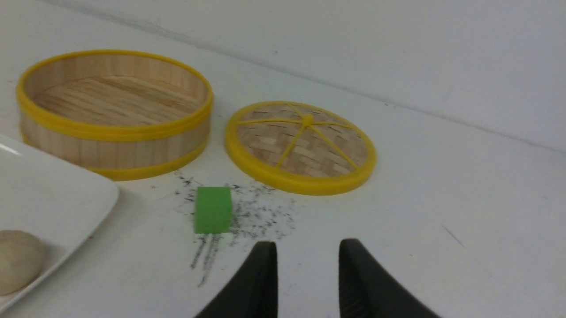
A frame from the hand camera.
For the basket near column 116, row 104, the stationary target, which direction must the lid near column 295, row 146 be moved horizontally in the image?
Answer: Left
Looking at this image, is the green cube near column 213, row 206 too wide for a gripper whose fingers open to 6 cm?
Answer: Nope
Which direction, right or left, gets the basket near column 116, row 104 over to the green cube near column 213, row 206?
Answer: Right
